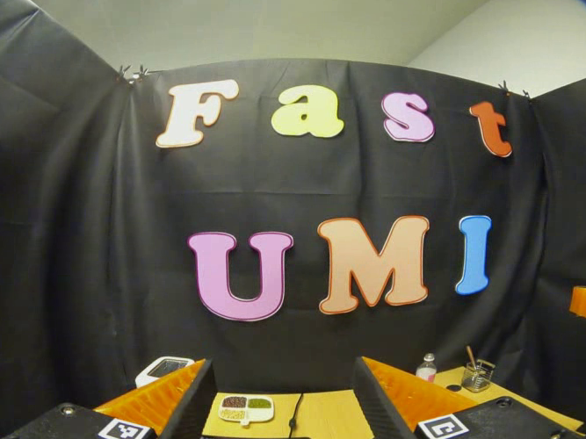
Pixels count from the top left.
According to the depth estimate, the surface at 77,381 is 489 millimetres from the camera.
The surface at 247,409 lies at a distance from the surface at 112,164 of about 957 millimetres.
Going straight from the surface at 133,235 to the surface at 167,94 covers 593 millimetres.
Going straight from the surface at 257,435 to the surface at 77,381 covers 544 millimetres.
